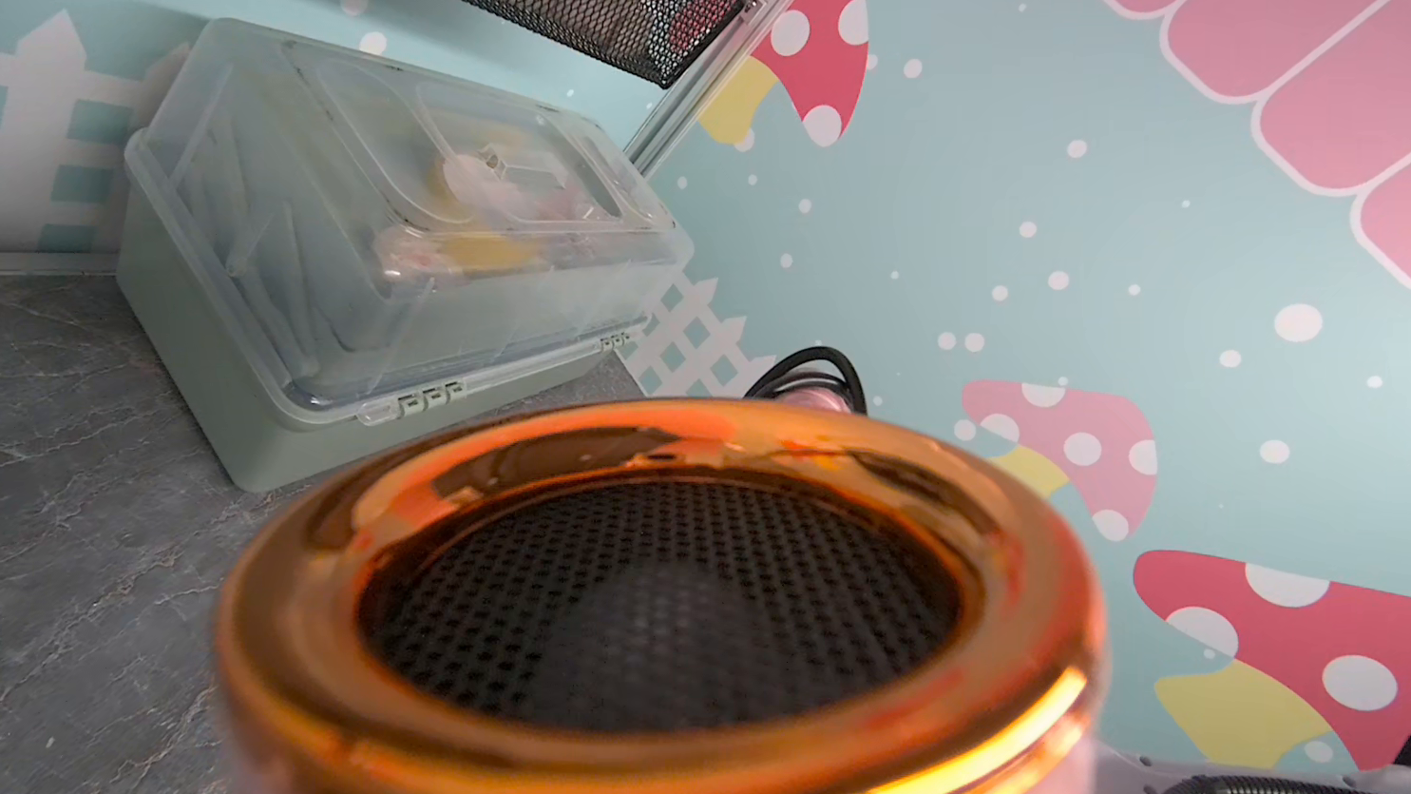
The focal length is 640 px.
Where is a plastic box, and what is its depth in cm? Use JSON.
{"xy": [401, 242], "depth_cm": 35.0}
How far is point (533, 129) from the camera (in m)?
0.563
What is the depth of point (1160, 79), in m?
0.588
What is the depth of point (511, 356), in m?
0.512
